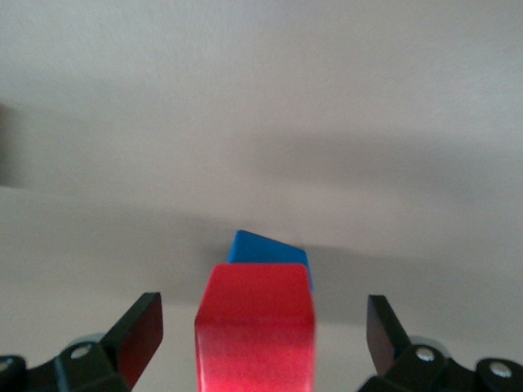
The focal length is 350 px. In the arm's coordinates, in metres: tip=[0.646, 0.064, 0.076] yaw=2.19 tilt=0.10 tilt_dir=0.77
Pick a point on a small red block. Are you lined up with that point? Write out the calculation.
Small red block: pixel (257, 338)
Where the gripper would land: (268, 303)
Error right in the picture ≈ -0.004 m
Error up in the picture ≈ -0.008 m
Picture right, in the arm's axes = (cos(yaw), sin(yaw)) = (cos(2.19), sin(2.19)) = (-0.580, 0.814)
Picture up, in the arm's axes = (-sin(yaw), cos(yaw)) = (-0.814, -0.580)
Move = error right · picture right + error up · picture up = -0.004 · (-0.580, 0.814) + (-0.008) · (-0.814, -0.580) = (0.009, 0.001) m
Target = tip + move = (0.646, 0.064) + (0.009, 0.001) = (0.655, 0.065) m
Distance to move = √(0.009² + 0.001²) = 0.009 m
Lined up (within 0.02 m)? 0.009 < 0.02, so yes
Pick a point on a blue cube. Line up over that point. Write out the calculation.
Blue cube: pixel (268, 250)
Where the gripper would land: (268, 303)
Error right in the picture ≈ -0.003 m
Error up in the picture ≈ -0.002 m
Picture right, in the arm's axes = (cos(yaw), sin(yaw)) = (cos(2.19), sin(2.19)) = (-0.580, 0.814)
Picture up, in the arm's axes = (-sin(yaw), cos(yaw)) = (-0.814, -0.580)
Move = error right · picture right + error up · picture up = -0.003 · (-0.580, 0.814) + (-0.002) · (-0.814, -0.580) = (0.003, -0.001) m
Target = tip + move = (0.646, 0.064) + (0.003, -0.001) = (0.649, 0.063) m
Distance to move = √(0.003² + (-0.001)²) = 0.003 m
Already lined up (within 0.02 m)? 0.003 < 0.02, so yes
